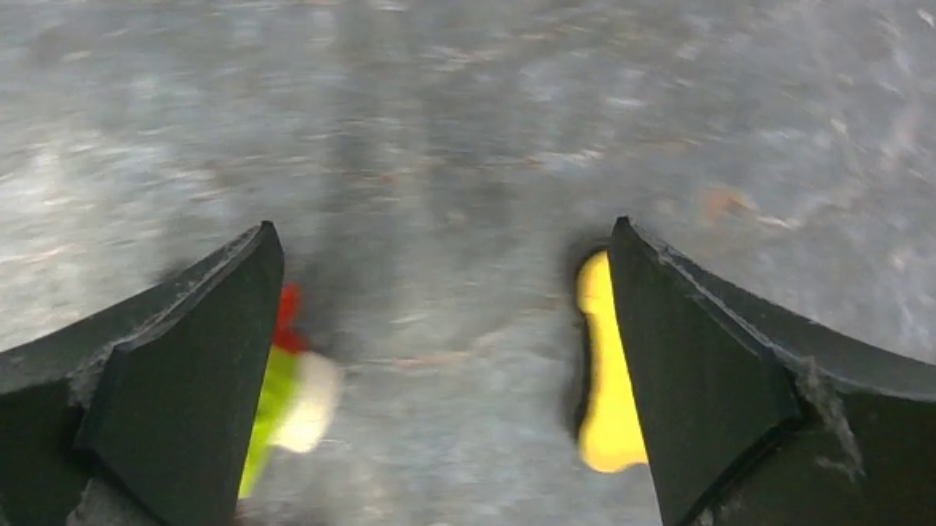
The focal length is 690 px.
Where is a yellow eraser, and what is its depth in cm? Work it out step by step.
Position in the image: (609, 432)
Opposite edges: (578, 275), (616, 470)
Apparent size = √((616 − 578)² + (470 − 275)²) = 199 px
Actual size ≈ 6.3 cm
Distance = focal length × actual size ÷ apparent size = 690 × 6.3 ÷ 199 = 21.8 cm
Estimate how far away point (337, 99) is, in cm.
21.0
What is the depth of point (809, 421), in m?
0.068
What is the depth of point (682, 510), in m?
0.105
